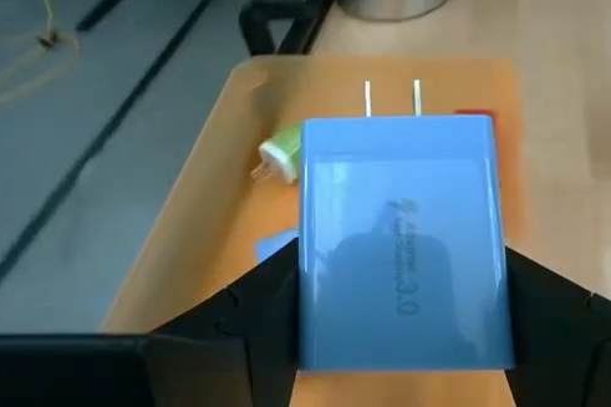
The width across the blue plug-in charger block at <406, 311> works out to 4.3 centimetres.
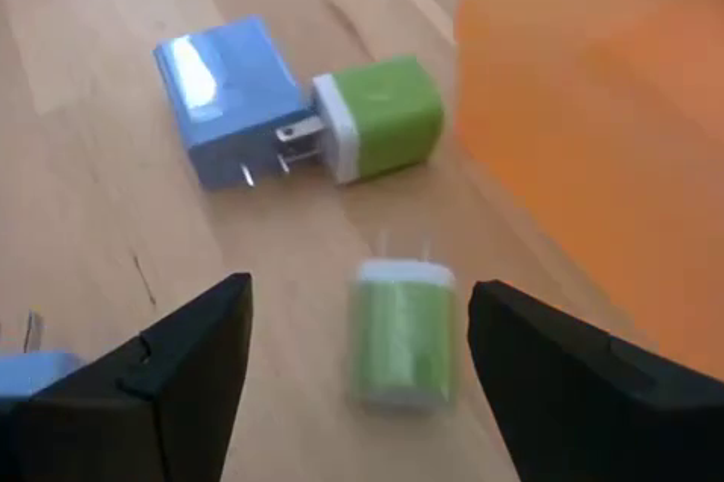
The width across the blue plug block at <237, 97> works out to 4.4 centimetres.
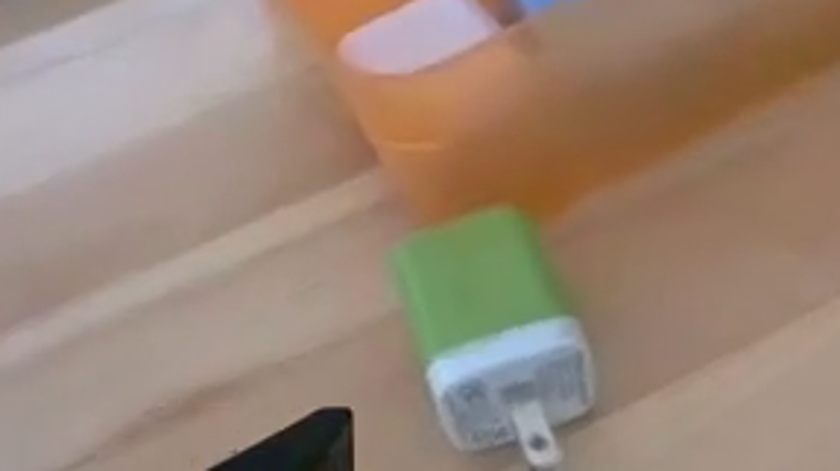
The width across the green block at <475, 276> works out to 3.0 centimetres.
